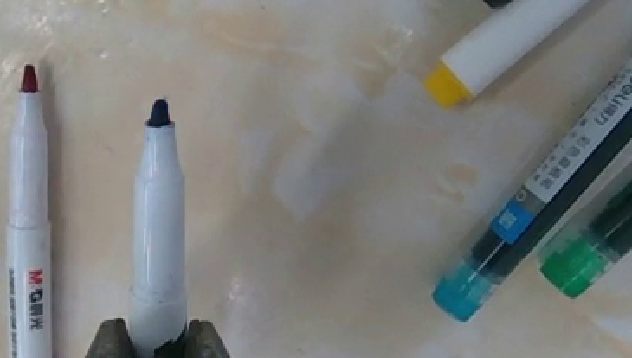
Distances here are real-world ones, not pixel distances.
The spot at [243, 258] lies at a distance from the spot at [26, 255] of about 4.8 centimeters.
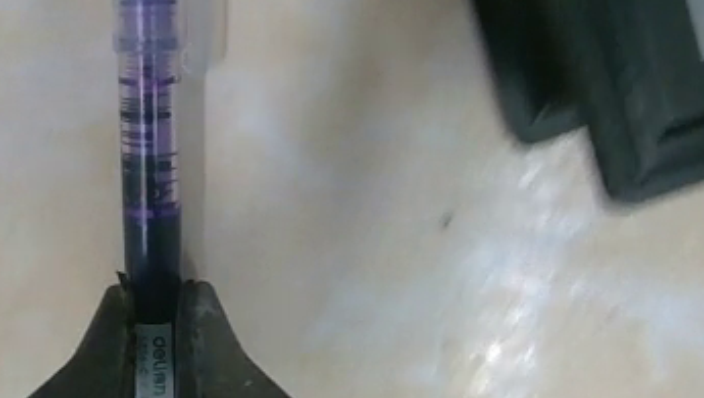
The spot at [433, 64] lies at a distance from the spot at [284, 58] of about 2.4 centimeters.
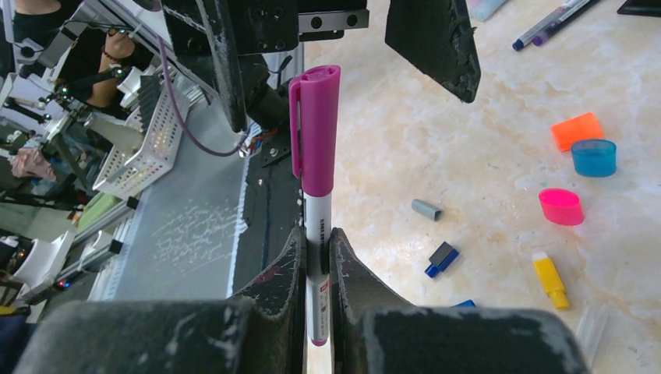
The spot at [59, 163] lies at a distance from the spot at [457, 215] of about 366.5 centimeters.
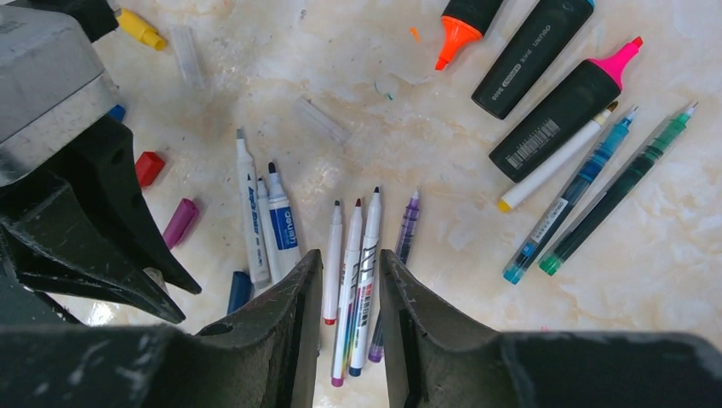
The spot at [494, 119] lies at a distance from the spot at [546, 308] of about 12.5 centimeters.
